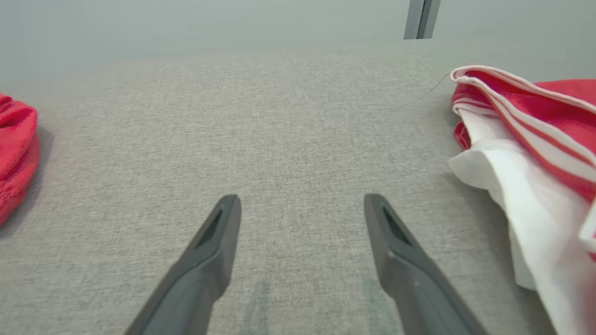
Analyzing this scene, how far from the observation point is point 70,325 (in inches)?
5.02

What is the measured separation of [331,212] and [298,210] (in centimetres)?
1.7

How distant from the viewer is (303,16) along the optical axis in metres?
0.610

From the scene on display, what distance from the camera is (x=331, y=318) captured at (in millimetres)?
122

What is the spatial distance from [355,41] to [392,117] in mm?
489

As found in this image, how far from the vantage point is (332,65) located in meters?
0.304

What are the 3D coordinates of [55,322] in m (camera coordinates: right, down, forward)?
(-0.103, 0.066, 0.129)

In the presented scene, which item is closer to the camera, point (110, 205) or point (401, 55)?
point (110, 205)

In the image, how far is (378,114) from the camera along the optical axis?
22.5cm

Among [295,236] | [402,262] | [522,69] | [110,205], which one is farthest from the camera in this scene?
[522,69]

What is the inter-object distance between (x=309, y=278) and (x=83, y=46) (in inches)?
27.45

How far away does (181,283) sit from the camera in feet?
0.231

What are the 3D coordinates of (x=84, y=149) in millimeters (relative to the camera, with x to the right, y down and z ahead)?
(-147, -13, 217)

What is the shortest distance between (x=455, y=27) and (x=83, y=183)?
2.377 ft

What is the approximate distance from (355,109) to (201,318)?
19.1 centimetres

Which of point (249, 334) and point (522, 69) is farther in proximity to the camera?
point (522, 69)

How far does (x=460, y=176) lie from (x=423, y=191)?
21 millimetres

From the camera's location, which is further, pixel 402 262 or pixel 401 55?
pixel 401 55

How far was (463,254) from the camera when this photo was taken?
13.8 cm

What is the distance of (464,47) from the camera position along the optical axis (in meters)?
0.328

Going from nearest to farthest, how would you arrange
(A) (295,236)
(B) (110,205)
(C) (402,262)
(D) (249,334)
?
(C) (402,262) < (D) (249,334) < (A) (295,236) < (B) (110,205)

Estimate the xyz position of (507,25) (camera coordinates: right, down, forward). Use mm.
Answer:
(448, -306, 648)

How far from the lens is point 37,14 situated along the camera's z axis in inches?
22.50
